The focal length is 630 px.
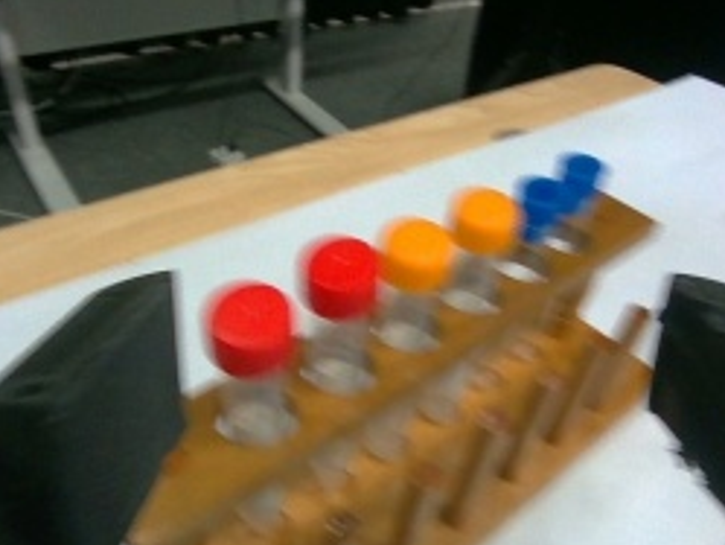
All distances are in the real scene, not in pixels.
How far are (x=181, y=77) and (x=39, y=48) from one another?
0.54 metres

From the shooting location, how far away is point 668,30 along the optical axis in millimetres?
1255

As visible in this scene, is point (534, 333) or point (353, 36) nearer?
point (534, 333)

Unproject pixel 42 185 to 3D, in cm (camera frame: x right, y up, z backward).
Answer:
(-72.6, 19.8, -143.0)

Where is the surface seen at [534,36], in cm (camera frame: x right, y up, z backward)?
(41.1, 56.4, -152.7)

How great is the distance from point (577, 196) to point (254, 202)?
0.873ft

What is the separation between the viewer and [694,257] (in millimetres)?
407

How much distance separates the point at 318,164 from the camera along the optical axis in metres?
0.50

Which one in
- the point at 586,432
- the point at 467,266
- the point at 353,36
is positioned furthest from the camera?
the point at 353,36

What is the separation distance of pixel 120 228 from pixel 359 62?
1952 mm

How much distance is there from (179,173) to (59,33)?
0.43 m

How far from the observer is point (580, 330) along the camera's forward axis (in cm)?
32.1

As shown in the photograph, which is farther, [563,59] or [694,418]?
[563,59]

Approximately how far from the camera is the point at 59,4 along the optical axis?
1.48 metres

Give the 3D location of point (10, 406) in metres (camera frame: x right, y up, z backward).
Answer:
(-0.034, -0.013, -0.061)

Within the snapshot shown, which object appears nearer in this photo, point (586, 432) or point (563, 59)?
point (586, 432)

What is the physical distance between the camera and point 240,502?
162 mm

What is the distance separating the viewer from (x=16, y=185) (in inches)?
58.03

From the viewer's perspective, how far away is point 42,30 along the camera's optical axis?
58.76 inches

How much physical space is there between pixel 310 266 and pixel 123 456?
0.09 metres

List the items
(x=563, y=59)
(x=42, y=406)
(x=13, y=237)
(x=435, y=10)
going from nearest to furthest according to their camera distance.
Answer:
(x=42, y=406), (x=13, y=237), (x=563, y=59), (x=435, y=10)

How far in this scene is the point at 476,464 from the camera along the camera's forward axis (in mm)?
207

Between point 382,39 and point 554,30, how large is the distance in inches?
41.09
